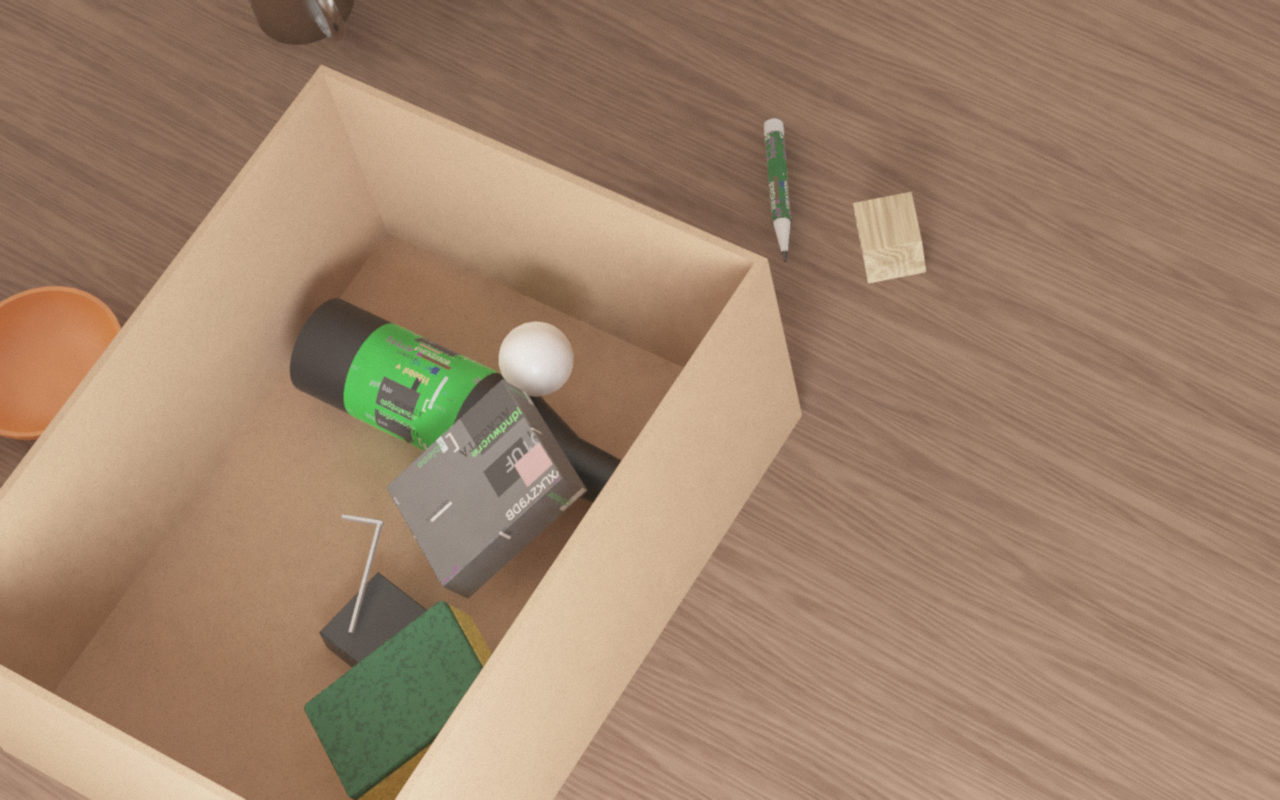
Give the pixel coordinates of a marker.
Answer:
[778, 182]

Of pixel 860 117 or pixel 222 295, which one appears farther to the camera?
pixel 860 117

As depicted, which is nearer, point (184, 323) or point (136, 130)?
point (184, 323)

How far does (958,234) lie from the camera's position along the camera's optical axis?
6.253 ft

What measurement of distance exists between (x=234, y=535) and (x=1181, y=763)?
0.567 m

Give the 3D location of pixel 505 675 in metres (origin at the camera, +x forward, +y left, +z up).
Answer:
(1.633, 0.069, -0.141)

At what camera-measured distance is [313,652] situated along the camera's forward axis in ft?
5.995

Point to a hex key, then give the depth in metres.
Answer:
[368, 564], 1.814 metres

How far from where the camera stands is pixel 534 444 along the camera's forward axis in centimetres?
176.2

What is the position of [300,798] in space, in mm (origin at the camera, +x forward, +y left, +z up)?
(1782, 190, -223)

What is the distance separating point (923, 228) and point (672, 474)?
0.283m

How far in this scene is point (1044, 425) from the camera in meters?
1.832

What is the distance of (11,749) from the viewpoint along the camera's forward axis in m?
1.814

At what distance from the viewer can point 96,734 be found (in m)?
1.646

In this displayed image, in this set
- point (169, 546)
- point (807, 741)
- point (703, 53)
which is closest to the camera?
point (807, 741)

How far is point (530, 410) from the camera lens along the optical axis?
1.790 m

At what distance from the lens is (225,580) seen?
1.860m

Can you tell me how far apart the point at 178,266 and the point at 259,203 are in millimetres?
73

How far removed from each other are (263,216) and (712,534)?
316mm
